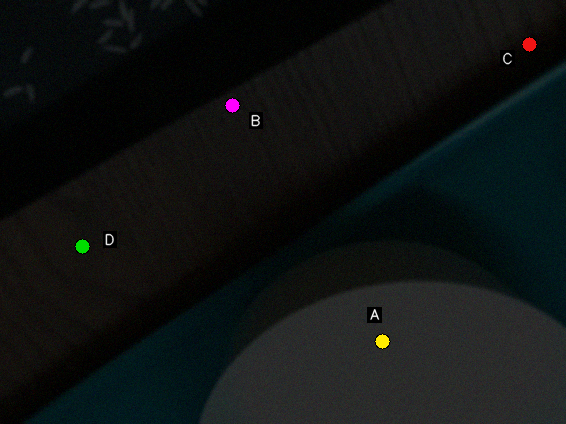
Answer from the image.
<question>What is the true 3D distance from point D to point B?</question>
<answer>About 67 millimeters</answer>
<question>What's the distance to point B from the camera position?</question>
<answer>About 279 millimeters</answer>
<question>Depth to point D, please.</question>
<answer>About 296 millimeters</answer>
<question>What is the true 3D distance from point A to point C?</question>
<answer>About 104 millimeters</answer>
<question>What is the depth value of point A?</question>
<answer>About 314 millimeters</answer>
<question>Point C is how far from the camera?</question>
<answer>About 280 millimeters</answer>
